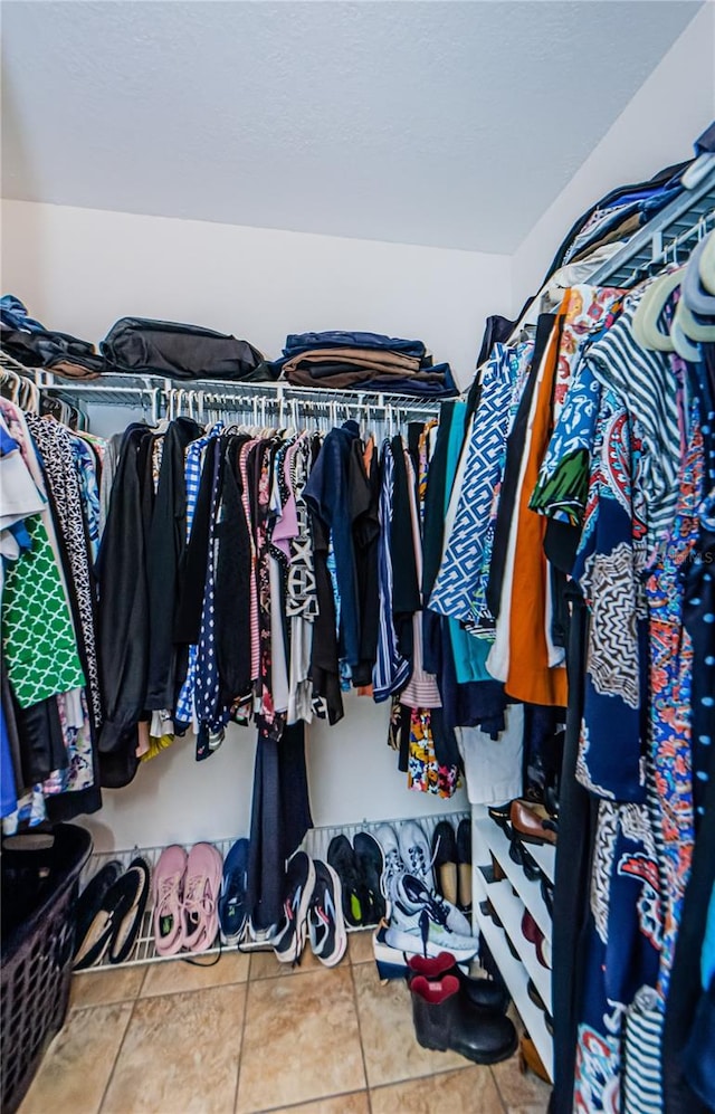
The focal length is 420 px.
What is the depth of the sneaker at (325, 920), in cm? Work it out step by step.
Edges: (317, 859), (331, 968)
Real size parallel to the image plane ≈ 35.6 cm
Size in the image = √((331 - 317)² + (968 - 859)²) = 110 px
Depth = focal length · real size / size in the image = 420 · 35.6 / 110 = 135.9 cm
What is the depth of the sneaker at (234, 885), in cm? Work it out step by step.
Edges: (237, 839), (234, 944)
Real size parallel to the image plane ≈ 35.2 cm
Size in the image = √((237 - 234)² + (944 - 839)²) = 105 px
Depth = focal length · real size / size in the image = 420 · 35.2 / 105 = 140.8 cm
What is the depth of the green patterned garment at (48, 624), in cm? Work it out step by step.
Edges: (28, 519), (65, 693)
Real size parallel to the image plane ≈ 35.3 cm
Size in the image = √((65 - 28)² + (693 - 519)²) = 178 px
Depth = focal length · real size / size in the image = 420 · 35.3 / 178 = 83.3 cm
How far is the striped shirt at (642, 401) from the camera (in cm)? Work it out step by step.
Edges: (632, 294), (653, 543)
Real size parallel to the image plane ≈ 29.7 cm
Size in the image = √((653 - 632)² + (543 - 294)²) = 250 px
Depth = focal length · real size / size in the image = 420 · 29.7 / 250 = 49.9 cm
